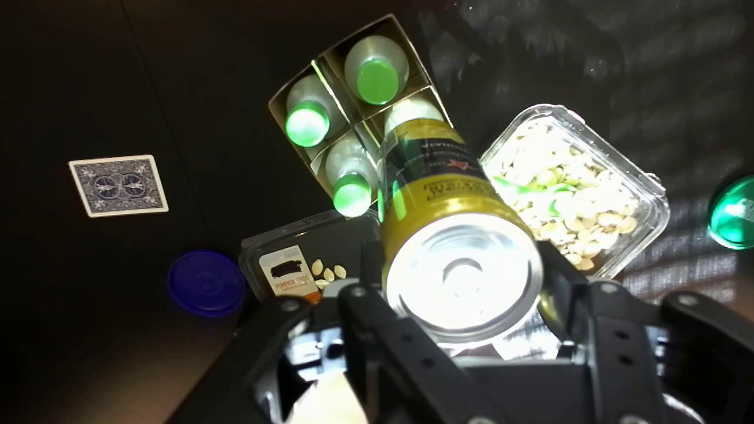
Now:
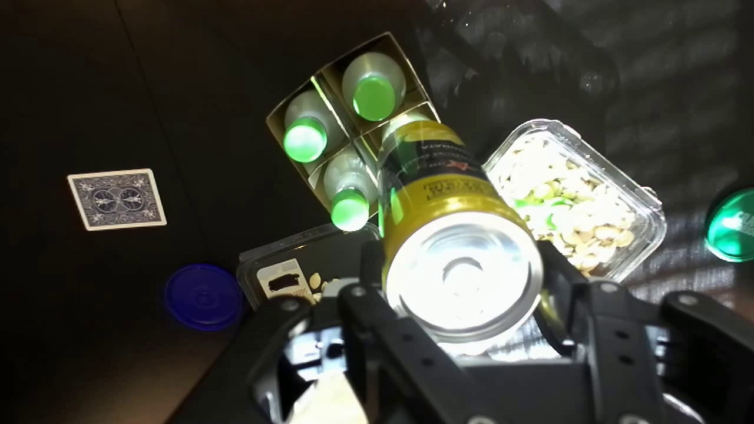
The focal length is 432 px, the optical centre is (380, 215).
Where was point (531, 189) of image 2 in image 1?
[533, 175]
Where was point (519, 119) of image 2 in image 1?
[522, 105]
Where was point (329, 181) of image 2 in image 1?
[331, 166]
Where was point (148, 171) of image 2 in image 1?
[150, 157]
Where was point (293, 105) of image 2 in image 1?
[294, 89]
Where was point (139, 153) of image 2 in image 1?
[139, 139]
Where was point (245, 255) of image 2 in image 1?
[247, 242]
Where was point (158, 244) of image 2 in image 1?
[160, 231]
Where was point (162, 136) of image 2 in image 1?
[163, 122]
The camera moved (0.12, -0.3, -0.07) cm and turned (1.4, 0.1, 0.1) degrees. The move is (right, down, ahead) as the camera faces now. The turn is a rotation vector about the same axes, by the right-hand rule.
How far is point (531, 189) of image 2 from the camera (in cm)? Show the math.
Same point in image 1: (533, 175)
Lens distortion: small
With the camera's turn undone = (533, 175) rotated by (-1.4, -0.1, -0.1) degrees = (532, 185)
Disparity in y = 185 - 189 = -4 px, too small to triangulate
Depth ≈ 39.8 cm
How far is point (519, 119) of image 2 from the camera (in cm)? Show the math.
Same point in image 1: (522, 105)
Lens distortion: small
With the camera's turn undone = (522, 105) rotated by (-1.4, -0.1, -0.1) degrees = (520, 116)
Disparity in y = 116 - 119 = -3 px, too small to triangulate
Depth ≈ 43.5 cm
